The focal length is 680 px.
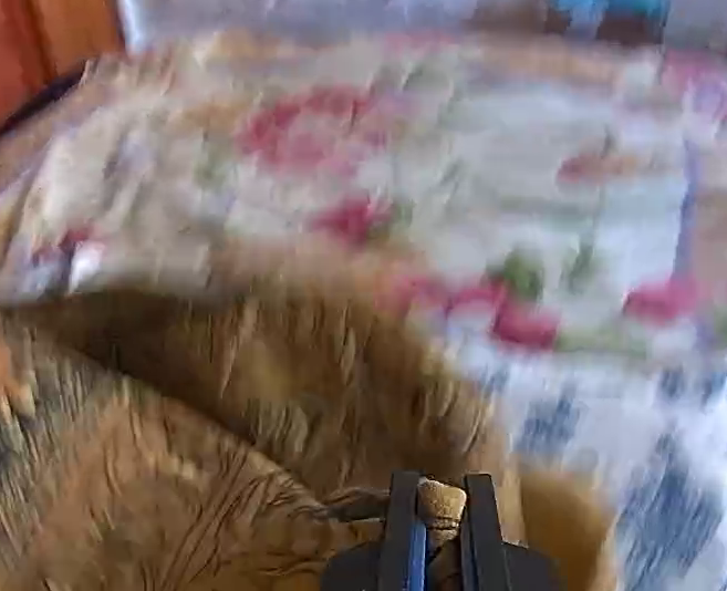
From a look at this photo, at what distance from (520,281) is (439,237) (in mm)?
109

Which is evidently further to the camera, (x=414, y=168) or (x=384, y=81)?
(x=384, y=81)

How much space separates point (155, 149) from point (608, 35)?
3.501ft

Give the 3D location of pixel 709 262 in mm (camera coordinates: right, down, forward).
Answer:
(350, -36, 636)

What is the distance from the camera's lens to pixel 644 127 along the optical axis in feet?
2.923

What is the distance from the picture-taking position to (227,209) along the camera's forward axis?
2.641 ft

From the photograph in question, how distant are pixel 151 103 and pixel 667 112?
0.833 metres

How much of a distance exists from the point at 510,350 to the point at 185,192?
49.1 cm

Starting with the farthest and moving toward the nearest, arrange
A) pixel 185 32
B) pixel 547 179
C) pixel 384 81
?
pixel 185 32
pixel 384 81
pixel 547 179

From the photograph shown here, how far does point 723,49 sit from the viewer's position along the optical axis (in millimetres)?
1512

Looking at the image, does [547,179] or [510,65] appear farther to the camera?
[510,65]

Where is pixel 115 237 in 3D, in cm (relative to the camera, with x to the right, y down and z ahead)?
(-29.8, -7.1, 78.6)

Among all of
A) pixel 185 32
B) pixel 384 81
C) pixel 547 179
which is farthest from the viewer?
pixel 185 32

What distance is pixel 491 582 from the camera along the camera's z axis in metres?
0.081

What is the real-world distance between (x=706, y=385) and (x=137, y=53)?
1183mm

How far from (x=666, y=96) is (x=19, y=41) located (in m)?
1.148

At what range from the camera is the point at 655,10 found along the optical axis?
56.87 inches

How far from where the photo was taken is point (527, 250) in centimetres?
67.2

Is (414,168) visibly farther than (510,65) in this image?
No

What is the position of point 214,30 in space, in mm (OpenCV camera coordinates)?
(-475, -816, 1984)

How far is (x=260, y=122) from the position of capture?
1.011 m

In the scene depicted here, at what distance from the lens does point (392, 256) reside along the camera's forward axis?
684 millimetres

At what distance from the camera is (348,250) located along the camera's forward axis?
0.701m
